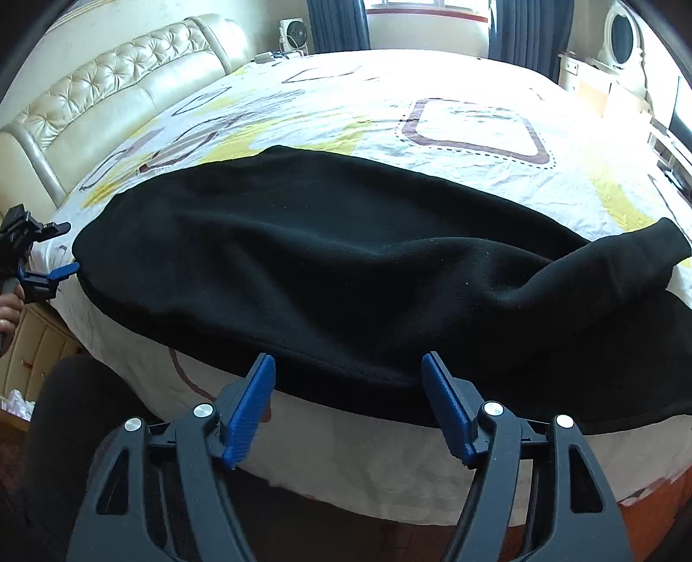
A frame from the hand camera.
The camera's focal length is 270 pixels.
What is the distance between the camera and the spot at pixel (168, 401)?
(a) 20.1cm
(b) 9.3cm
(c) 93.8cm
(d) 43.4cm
a

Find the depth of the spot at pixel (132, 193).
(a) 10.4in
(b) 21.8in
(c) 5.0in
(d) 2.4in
a

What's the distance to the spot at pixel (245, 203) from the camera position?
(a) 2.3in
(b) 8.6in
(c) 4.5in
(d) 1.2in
b

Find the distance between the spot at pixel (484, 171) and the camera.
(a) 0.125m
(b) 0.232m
b

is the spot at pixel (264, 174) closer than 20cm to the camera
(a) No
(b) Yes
a

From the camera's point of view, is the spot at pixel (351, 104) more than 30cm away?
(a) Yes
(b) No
a

